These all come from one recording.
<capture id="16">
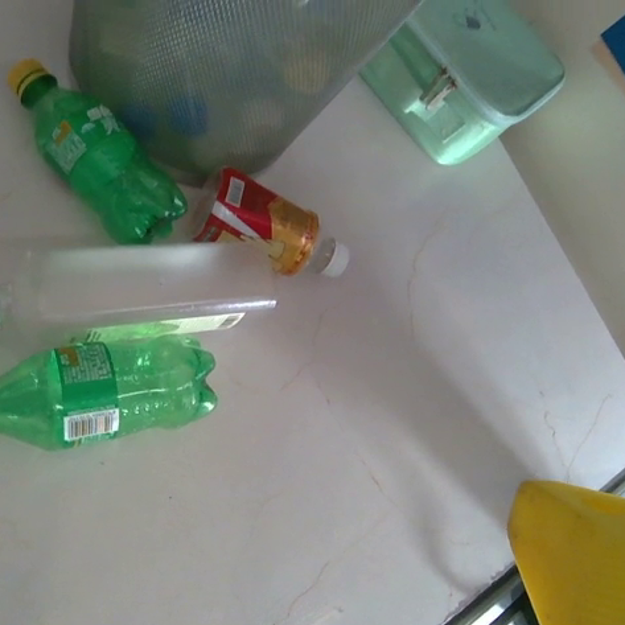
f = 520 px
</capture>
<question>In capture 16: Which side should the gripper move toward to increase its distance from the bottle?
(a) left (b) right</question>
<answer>b</answer>
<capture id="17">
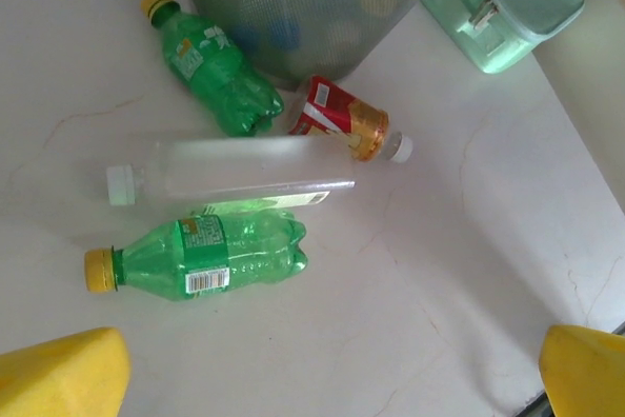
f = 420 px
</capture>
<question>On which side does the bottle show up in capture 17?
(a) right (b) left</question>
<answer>b</answer>
